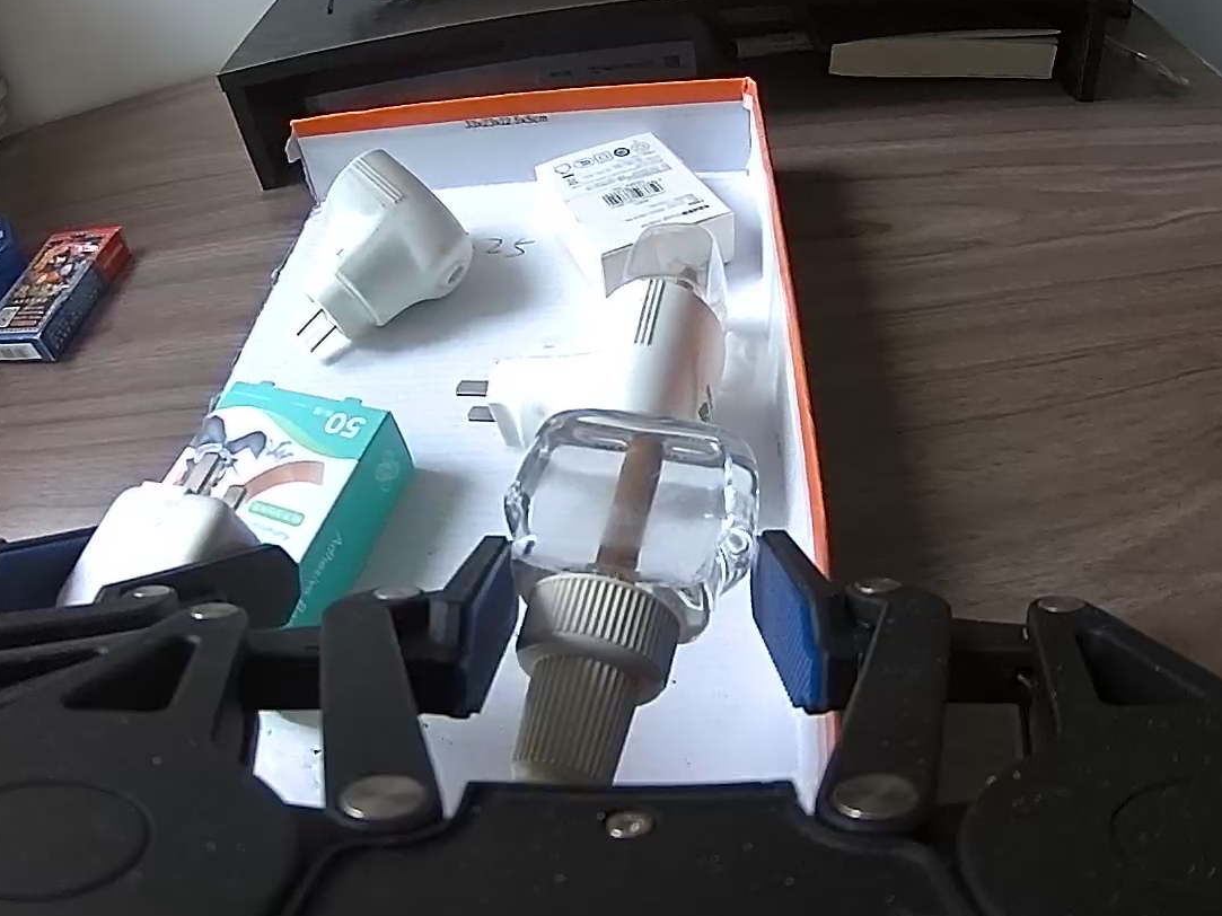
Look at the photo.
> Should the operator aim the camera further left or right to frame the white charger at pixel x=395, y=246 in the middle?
Left
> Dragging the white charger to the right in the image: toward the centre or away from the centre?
Toward the centre
